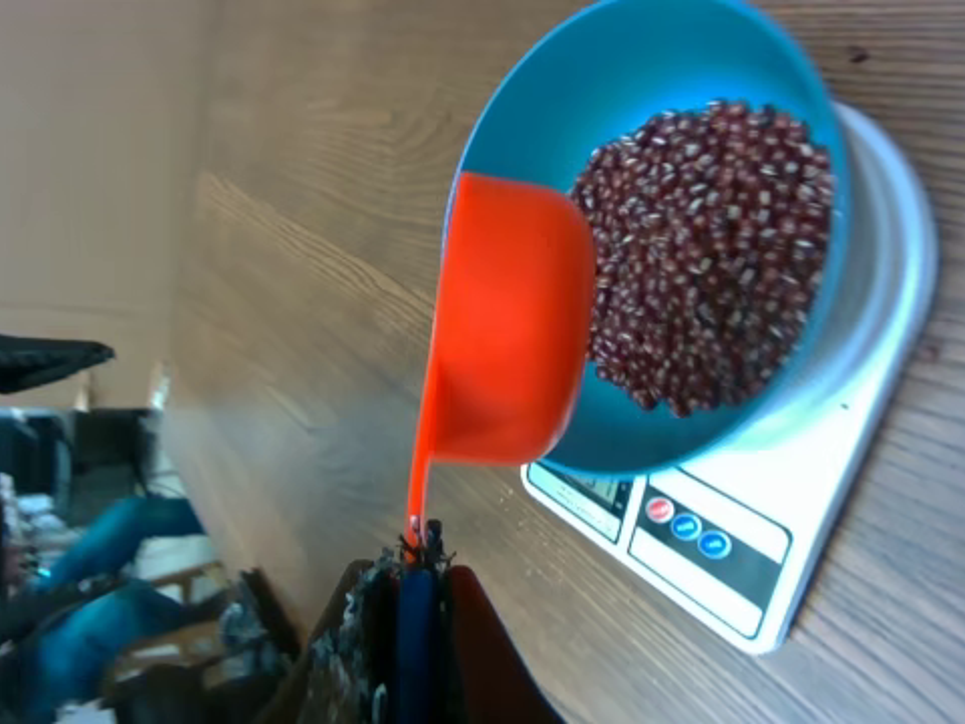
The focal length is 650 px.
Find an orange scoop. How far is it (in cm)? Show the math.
Position in the image: (513, 294)
Opposite edges: (430, 356), (579, 378)
Size in pixels = sqrt((579 - 430)^2 + (378 - 356)^2) = 151 px
Physical size: about 3.0 cm
Distance from the camera = focal length * physical size / size in pixels = 650 * 3.0 / 151 = 12.9 cm
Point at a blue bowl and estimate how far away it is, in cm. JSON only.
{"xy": [648, 57], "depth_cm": 24.5}
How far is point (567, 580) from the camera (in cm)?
36.4
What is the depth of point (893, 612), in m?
0.240
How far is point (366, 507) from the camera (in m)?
0.531
